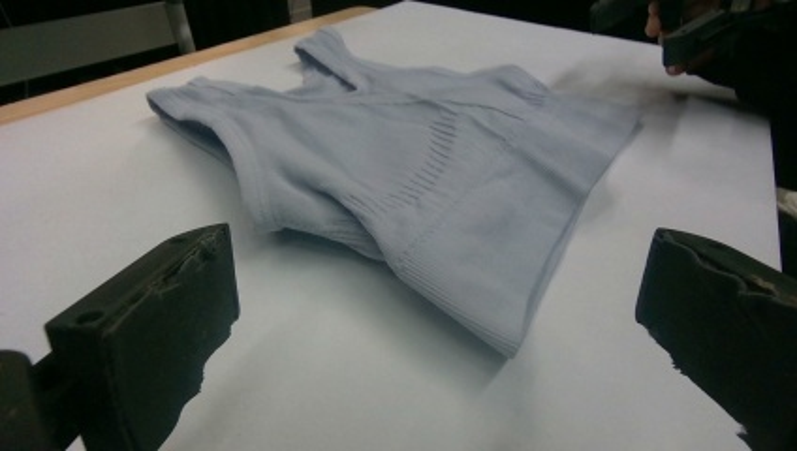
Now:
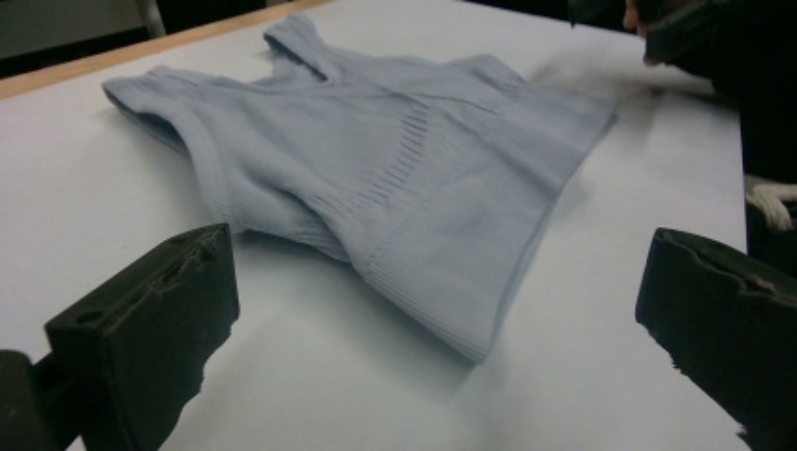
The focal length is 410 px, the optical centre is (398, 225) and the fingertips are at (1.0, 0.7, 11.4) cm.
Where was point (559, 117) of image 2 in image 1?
[583, 124]
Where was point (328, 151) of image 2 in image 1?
[360, 155]
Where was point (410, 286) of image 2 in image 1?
[443, 282]
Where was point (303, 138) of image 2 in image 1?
[336, 142]
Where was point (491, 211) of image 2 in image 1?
[519, 213]
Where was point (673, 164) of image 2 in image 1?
[700, 169]
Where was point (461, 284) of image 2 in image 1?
[491, 282]
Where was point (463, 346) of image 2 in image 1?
[495, 340]
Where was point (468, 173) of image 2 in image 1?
[496, 177]
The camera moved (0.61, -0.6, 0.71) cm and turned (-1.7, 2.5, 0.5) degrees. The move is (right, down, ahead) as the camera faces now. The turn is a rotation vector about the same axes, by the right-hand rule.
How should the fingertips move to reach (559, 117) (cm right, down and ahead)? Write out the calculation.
Match in image 1: (583, 124)
Lens distortion: small
Without the rotation = (583, 124) rotated by (1.7, -2.5, -0.5) degrees = (562, 111)
Disparity in y = 111 - 117 = -6 px, too small to triangulate
Depth by eye ≈ 32.1 cm
Right of the camera ≈ 12.7 cm
Down from the camera ≈ -8.6 cm
Offset = (right, down, depth) - fingertips = (12.7, -8.6, 32.1) - (1.0, 0.7, 11.4) = (11.7, -9.3, 20.7) cm
Between the fingers? no
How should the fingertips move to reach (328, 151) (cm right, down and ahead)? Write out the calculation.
Match in image 1: (360, 155)
Lens distortion: small
Without the rotation = (360, 155) rotated by (1.7, -2.5, -0.5) degrees = (341, 142)
Disparity in x = 341 - 328 = 13 px
Pixels from centre = 341 - 398 = -57 px
Depth = (focal length × move right - pixels from centre × move ahead) / disparity = (410 × 0.61 - (-57) × 0.71) / 13 = (250.1 - (-40.47)) / 13 = 290.57 / 13 = 22.4 cm
Right of the camera = (x - centre x) × depth / focal length = (328 - 398) × 22.4 / 410 = -3.8 cm
Down from the camera = (y - centre y) × depth / focal length = (151 - 225) × 22.4 / 410 = -4.0 cm
Offset = (right, down, depth) - fingertips = (-3.8, -4.0, 22.4) - (1.0, 0.7, 11.4) = (-4.8, -4.7, 11.0) cm
Between the fingers? no
